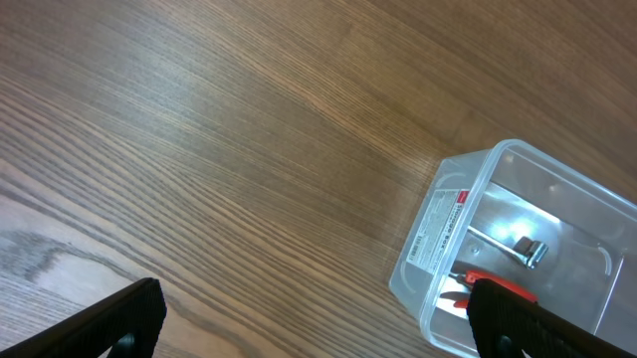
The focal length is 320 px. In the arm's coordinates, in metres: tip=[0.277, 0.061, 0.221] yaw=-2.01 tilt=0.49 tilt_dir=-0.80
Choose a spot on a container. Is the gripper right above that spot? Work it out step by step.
Container: pixel (505, 192)
Going straight down, the gripper lands at: (274, 212)
Error right in the picture: about 0.267 m
Error up in the picture: about 0.019 m
Picture right, in the arm's axes = (cos(yaw), sin(yaw)) = (cos(-2.01), sin(-2.01)) = (-0.425, -0.905)
Picture up, in the arm's axes = (-sin(yaw), cos(yaw)) = (0.905, -0.425)
Move = error right * picture right + error up * picture up = 0.267 * (-0.425, -0.905) + 0.019 * (0.905, -0.425) = (-0.096, -0.250) m
New position = tip + move = (0.277, 0.061) + (-0.096, -0.250) = (0.181, -0.189) m
Length of the move = sqrt((-0.096)^2 + (-0.250)^2) = 0.268 m
Lined up (within 0.02 m)? 0.268 >= 0.02, so no
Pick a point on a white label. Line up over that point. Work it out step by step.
White label: pixel (445, 207)
Going straight down, the gripper lands at: (274, 212)
Error right in the picture: about 0.155 m
Error up in the picture: about 0.008 m
Picture right, in the arm's axes = (cos(yaw), sin(yaw)) = (cos(-2.01), sin(-2.01)) = (-0.425, -0.905)
Picture up, in the arm's axes = (-sin(yaw), cos(yaw)) = (0.905, -0.425)
Move = error right * picture right + error up * picture up = 0.155 * (-0.425, -0.905) + 0.008 * (0.905, -0.425) = (-0.059, -0.144) m
New position = tip + move = (0.277, 0.061) + (-0.059, -0.144) = (0.218, -0.083) m
Length of the move = sqrt((-0.059)^2 + (-0.144)^2) = 0.156 m
Already lined up (within 0.02 m)? 0.156 >= 0.02, so no
